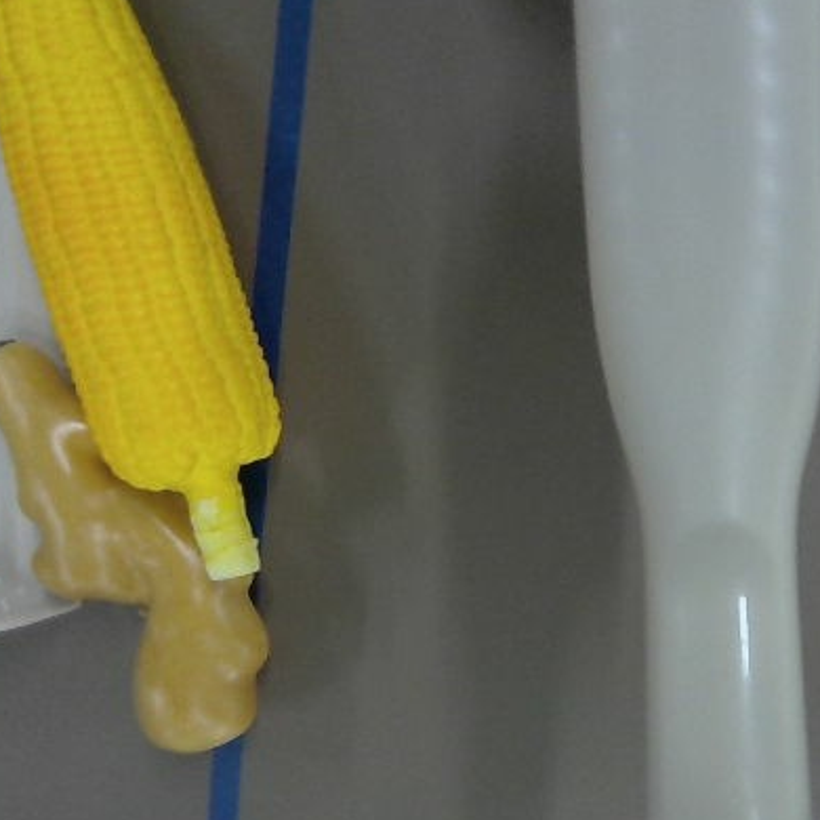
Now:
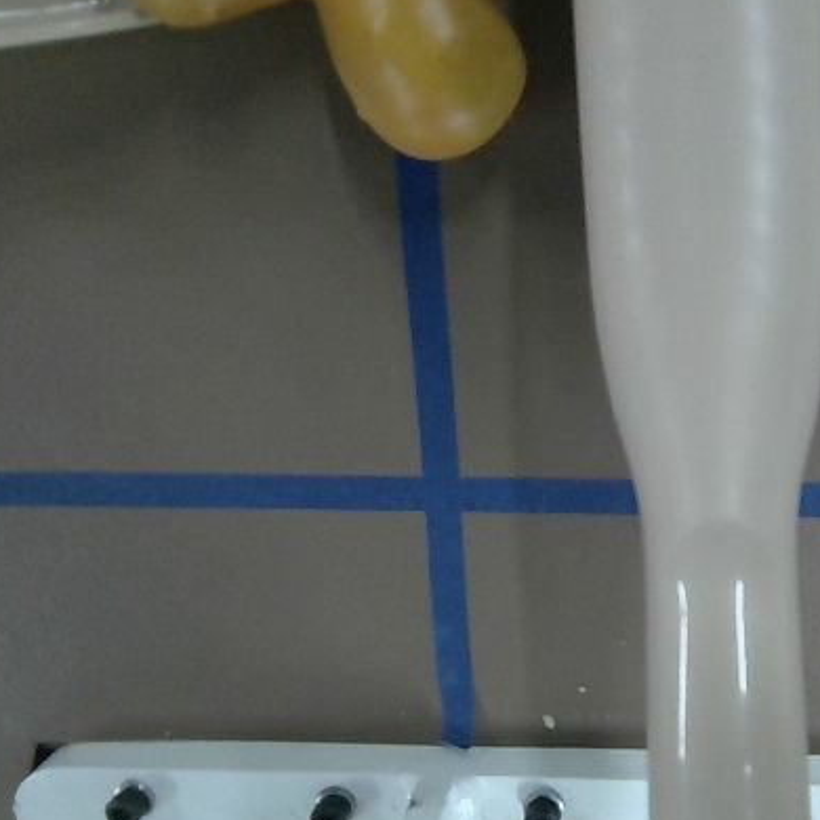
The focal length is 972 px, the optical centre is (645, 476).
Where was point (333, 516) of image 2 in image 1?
out of view
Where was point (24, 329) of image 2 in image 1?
out of view
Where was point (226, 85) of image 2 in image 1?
[104, 644]
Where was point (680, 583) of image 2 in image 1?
moved
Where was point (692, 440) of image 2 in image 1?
moved
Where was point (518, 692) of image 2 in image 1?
out of view
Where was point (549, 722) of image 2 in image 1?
out of view
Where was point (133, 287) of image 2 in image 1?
[8, 765]
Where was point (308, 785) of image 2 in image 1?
out of view
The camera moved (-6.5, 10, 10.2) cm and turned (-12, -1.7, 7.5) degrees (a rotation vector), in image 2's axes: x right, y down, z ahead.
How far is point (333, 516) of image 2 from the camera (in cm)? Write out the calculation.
Same point in image 1: out of view, so can't triangulate
Depth by eye ≈ 26.2 cm
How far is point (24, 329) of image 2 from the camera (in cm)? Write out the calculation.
Same point in image 1: out of view, so can't triangulate
Depth by eye ≈ 24.8 cm
